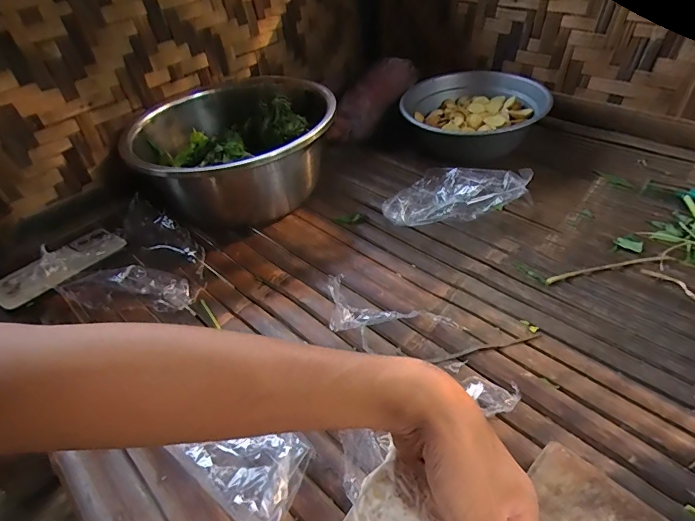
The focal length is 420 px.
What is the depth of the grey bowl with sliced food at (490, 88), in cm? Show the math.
Endpoints: (398, 106), (552, 106)
True size: about 27.3 cm
Apparent size = 552 - 398 = 154 px
Distance from the camera = focal length * true size / apparent size = 420 * 27.3 / 154 = 74.5 cm
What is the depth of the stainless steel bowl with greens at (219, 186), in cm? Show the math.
Endpoints: (119, 155), (336, 111)
True size: about 34.7 cm
Apparent size = sqrt((336 - 119)^2 + (155 - 111)^2) = 221 px
Distance from the camera = focal length * true size / apparent size = 420 * 34.7 / 221 = 65.9 cm
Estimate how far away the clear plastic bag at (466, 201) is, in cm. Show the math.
Endpoints: (382, 204), (527, 188)
True size: about 21.2 cm
Apparent size = sqrt((527 - 382)^2 + (204 - 188)^2) = 146 px
Distance from the camera = focal length * true size / apparent size = 420 * 21.2 / 146 = 61.0 cm
